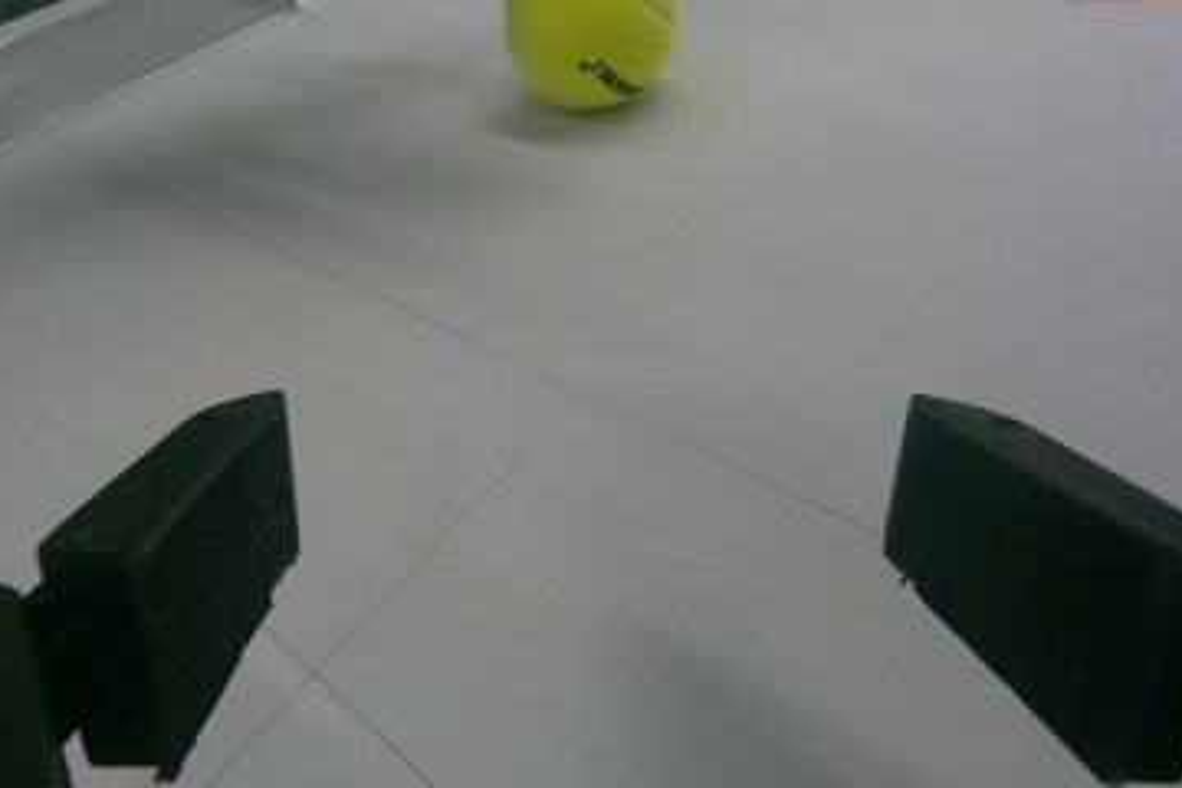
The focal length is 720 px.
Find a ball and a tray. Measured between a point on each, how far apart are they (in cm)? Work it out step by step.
Ball: pixel (592, 50), depth ≈ 25.9 cm
Tray: pixel (11, 83), depth ≈ 40.5 cm
Difference across the image ≈ 32.2 cm
Depth difference = 40.5 - 25.9 = 14.6 cm
Total distance = √(difference across the image² + depth difference²) = √(32.2² + 14.6²) = 35.4 cm
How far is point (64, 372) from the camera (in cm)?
22.6
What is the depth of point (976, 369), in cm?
18.0
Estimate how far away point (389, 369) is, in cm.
20.8
